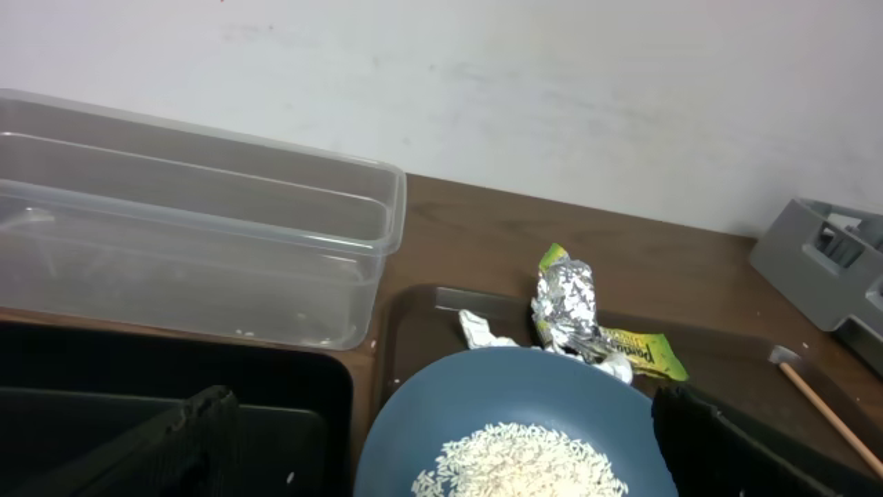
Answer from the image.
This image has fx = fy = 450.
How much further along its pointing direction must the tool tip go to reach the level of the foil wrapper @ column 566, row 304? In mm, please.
It's 237 millimeters.
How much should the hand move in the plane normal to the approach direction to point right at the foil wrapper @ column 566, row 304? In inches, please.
The gripper should go 3.9 inches to the right and 5.0 inches down.
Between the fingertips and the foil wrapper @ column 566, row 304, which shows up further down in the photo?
The fingertips are further down in the photo.
